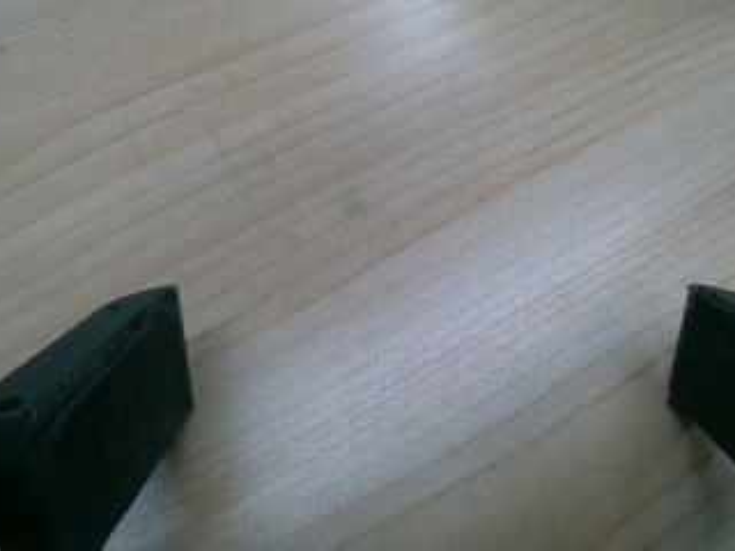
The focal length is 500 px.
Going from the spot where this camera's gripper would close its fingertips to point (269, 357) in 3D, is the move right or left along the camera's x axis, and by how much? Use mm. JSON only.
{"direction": "left", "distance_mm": 32}

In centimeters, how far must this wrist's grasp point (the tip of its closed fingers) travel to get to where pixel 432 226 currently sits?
1.9

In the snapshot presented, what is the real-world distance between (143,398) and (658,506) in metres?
0.09

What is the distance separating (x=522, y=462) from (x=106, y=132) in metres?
0.12

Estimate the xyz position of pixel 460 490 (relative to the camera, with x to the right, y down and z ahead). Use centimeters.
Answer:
(1.7, 3.9, 8.9)

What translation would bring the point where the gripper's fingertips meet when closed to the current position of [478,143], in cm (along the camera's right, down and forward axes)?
(1.6, -4.0, 1.0)

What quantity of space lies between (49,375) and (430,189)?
0.279 feet

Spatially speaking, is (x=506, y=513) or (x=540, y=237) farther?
(x=540, y=237)

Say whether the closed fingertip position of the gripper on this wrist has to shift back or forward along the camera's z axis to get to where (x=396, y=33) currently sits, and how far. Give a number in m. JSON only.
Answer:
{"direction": "forward", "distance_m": 0.029}

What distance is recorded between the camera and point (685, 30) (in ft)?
0.46

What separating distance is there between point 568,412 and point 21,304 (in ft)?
0.38

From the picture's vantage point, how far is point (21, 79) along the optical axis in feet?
0.45

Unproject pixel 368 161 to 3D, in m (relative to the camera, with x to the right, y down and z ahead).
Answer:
(0.000, -0.028, 0.122)

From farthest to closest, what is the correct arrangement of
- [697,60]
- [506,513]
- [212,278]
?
1. [697,60]
2. [212,278]
3. [506,513]

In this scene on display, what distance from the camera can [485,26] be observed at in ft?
0.47

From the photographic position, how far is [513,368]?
0.324 ft

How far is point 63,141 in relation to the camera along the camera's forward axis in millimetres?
128

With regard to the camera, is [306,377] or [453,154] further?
[453,154]

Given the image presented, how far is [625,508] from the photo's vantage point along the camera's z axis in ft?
0.28

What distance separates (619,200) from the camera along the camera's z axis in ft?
0.38

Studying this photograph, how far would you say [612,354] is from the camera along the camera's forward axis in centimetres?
9.9

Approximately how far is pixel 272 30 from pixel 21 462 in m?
0.13

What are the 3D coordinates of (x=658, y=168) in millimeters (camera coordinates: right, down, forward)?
(71, -26, 119)

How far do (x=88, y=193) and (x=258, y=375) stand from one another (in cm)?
6.4

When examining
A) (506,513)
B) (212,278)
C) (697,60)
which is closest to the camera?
(506,513)

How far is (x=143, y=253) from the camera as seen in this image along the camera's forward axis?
4.44 inches
